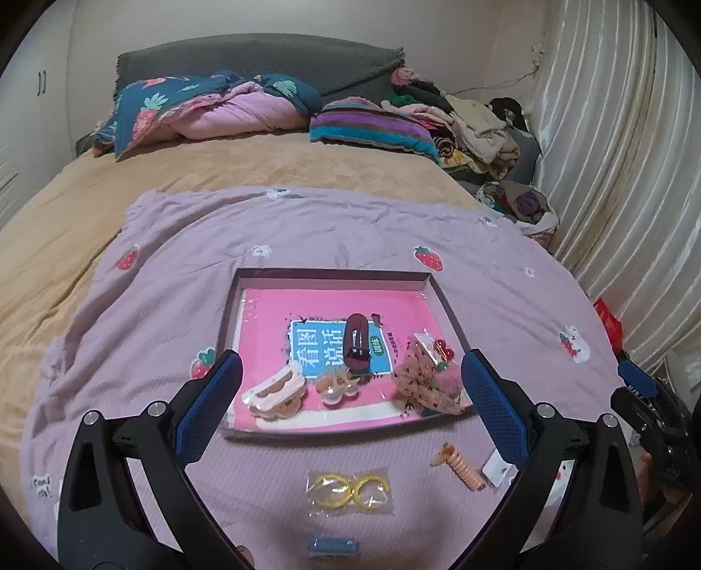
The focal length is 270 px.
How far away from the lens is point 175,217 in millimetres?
446

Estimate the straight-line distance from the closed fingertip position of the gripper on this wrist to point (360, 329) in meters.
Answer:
0.23

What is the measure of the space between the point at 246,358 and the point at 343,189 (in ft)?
1.76

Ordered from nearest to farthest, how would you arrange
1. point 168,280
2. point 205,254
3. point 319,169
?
point 168,280 → point 205,254 → point 319,169

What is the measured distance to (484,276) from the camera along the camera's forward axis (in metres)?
0.50

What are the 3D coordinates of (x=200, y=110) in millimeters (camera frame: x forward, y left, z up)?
(835, 624, 707)

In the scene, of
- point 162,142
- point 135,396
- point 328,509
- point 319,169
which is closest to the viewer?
point 328,509

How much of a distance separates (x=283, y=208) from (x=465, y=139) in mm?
1496

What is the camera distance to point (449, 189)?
0.87m

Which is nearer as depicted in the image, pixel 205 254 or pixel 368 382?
pixel 368 382

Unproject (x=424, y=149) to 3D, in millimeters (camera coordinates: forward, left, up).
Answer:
(1136, -351, 613)

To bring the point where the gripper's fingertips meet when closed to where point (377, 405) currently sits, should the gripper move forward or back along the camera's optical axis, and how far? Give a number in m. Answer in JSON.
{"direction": "forward", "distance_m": 0.154}

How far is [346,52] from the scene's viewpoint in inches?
55.90

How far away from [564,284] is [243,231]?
75.1cm

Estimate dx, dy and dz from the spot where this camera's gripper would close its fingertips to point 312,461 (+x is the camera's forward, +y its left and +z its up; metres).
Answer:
(0.095, 0.037, -0.147)

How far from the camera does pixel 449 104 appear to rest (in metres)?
1.53

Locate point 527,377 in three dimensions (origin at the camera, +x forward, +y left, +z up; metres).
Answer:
(0.334, -0.276, -0.151)

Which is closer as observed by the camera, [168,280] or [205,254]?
[168,280]

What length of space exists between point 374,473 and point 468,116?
199.1 centimetres

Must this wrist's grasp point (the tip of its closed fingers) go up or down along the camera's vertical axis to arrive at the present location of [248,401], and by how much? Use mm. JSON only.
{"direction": "down", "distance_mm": 86}

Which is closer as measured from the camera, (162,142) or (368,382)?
(368,382)

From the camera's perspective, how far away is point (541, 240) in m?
1.34

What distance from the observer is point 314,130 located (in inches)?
40.05

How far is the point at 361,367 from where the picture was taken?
284 millimetres

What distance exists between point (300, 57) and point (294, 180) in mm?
1444

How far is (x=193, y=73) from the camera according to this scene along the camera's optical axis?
1.20m

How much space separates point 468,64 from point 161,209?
96.66 inches
